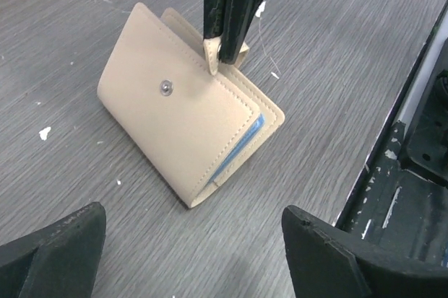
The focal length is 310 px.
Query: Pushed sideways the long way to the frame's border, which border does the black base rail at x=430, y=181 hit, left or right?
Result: left
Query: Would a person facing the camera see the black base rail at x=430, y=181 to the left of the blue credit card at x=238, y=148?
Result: yes
